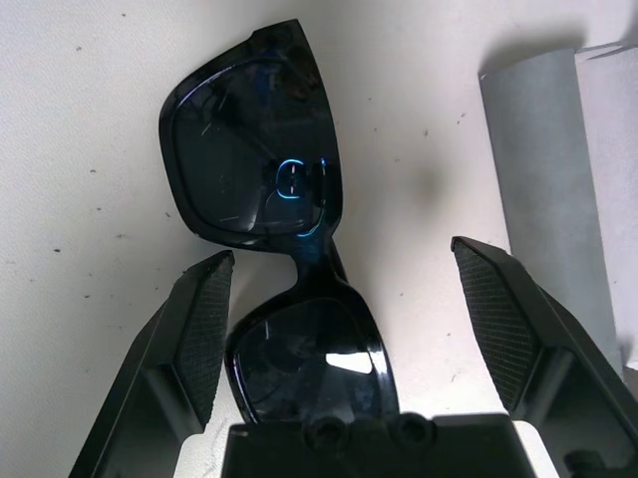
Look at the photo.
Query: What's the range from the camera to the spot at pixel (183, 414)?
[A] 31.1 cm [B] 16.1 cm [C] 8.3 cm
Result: C
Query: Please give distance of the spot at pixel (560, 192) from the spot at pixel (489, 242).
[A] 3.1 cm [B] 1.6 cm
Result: A
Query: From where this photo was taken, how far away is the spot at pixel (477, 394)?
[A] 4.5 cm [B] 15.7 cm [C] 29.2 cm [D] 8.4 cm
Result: B
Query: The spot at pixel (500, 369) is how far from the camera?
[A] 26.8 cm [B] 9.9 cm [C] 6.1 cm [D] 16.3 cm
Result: B
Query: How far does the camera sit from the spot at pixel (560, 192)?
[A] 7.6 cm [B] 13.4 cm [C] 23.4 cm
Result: B
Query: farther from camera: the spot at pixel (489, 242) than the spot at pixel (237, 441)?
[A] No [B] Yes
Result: B
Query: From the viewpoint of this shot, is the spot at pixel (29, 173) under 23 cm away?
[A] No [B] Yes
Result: B
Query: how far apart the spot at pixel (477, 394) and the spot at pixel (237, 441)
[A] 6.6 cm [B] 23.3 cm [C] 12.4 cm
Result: C
